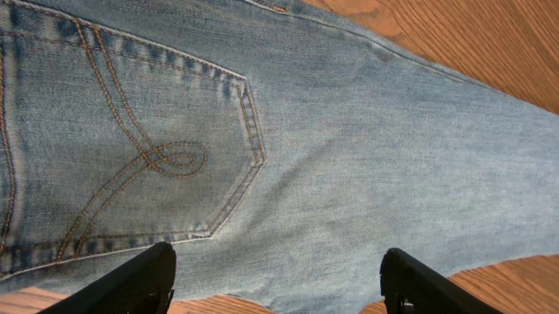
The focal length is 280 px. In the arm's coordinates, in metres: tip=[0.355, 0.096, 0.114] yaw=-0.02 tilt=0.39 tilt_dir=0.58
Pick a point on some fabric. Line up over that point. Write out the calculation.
Fabric: pixel (228, 129)
Where the gripper would land: (224, 165)
Offset right in the picture ≈ 0.003 m
Offset up in the picture ≈ 0.026 m
Picture right, in the arm's axes = (cos(yaw), sin(yaw)) = (cos(-0.02), sin(-0.02)) = (1.000, -0.020)
Picture up, in the arm's axes = (-sin(yaw), cos(yaw)) = (0.020, 1.000)
Move = offset right · picture right + offset up · picture up = 0.003 · (1.000, -0.020) + 0.026 · (0.020, 1.000) = (0.004, 0.026) m
Target = tip + move = (0.355, 0.096) + (0.004, 0.026) = (0.359, 0.122) m
Length of the move = √(0.004² + 0.026²) = 0.026 m
Lined up already (within 0.02 m)? 0.026 ≥ 0.02, so no
